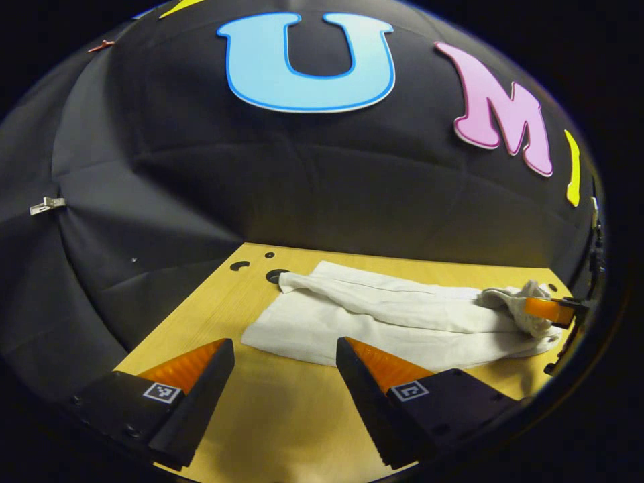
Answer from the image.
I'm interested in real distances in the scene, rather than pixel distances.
Operator: Between the point at (x=433, y=231) and the point at (x=306, y=109), how far is it?
Robot: 13.4 in
Operator: Between the white trousers near (x=392, y=315) and the point at (x=300, y=315), how far is it?
Robot: 5.2 in
Operator: Between the point at (x=401, y=351) and the point at (x=230, y=391), how far is it?
Robot: 7.9 in
Operator: Between the point at (x=421, y=111) and the point at (x=271, y=107), how far is it?
Robot: 9.2 in
